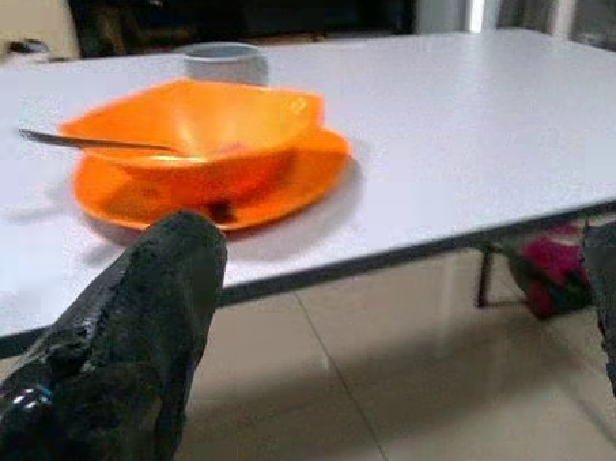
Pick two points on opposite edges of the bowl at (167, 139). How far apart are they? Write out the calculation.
True size ≈ 16.5 cm
Opposite edges: (60, 130), (291, 151)
Size in the image = √((291 − 60)² + (151 − 130)²) = 232 px
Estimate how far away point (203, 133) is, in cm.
45.5
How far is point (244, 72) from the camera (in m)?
0.52
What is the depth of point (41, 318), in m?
0.29
